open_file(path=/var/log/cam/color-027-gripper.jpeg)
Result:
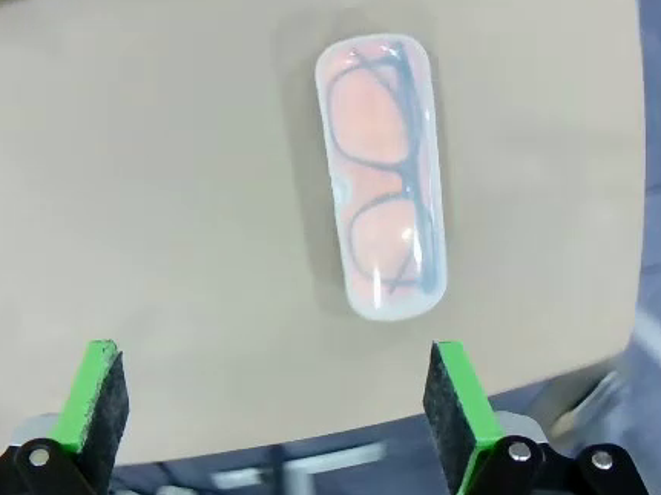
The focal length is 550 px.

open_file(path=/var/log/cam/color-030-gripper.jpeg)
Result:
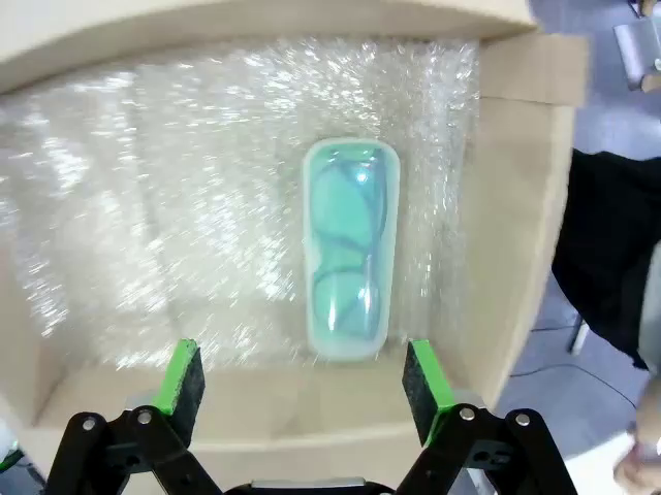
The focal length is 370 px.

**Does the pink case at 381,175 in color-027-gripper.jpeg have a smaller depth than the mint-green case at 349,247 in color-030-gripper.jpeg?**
No.

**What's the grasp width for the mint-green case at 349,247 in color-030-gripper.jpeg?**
About 0.06 metres.

